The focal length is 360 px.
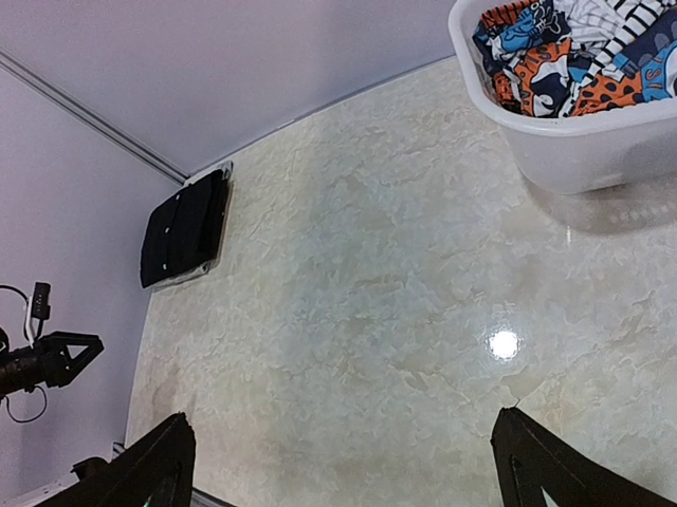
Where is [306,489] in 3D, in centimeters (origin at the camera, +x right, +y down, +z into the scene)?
(-4.1, 29.0, 37.4)

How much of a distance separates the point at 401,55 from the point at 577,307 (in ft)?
1.645

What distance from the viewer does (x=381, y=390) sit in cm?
38.2

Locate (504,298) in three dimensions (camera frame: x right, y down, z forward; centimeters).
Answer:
(16.9, 4.8, 34.6)

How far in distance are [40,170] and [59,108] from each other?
0.578ft

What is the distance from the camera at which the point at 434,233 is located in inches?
16.76

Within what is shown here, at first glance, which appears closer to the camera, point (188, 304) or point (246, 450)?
point (246, 450)

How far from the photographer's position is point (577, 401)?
0.262 meters

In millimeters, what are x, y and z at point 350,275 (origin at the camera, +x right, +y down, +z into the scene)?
(14, 30, 473)

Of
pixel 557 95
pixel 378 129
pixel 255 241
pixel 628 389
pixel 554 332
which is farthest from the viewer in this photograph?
pixel 255 241

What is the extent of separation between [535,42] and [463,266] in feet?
0.926

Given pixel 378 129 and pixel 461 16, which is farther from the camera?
pixel 378 129

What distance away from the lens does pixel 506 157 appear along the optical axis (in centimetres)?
40.6

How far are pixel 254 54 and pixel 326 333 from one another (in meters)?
0.510

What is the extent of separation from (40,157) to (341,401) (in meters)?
0.821

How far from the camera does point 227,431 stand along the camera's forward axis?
0.479 metres

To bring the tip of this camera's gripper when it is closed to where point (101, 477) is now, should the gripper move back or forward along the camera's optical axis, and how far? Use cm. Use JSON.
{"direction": "back", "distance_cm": 3.8}

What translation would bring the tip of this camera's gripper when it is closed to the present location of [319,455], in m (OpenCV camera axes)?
(-0.025, 0.191, 0.292)

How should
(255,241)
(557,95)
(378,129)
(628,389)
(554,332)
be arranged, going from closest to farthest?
(628,389), (554,332), (557,95), (378,129), (255,241)

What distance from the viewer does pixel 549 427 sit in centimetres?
26.8

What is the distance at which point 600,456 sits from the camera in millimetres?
227

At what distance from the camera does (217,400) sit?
517mm

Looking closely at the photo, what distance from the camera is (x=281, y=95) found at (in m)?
0.681

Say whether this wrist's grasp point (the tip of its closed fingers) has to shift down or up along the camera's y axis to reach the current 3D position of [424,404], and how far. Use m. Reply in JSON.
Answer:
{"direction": "down", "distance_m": 0.106}

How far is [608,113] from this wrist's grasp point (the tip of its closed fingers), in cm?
27.7

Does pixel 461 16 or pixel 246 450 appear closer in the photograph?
pixel 461 16

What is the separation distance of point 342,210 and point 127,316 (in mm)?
608
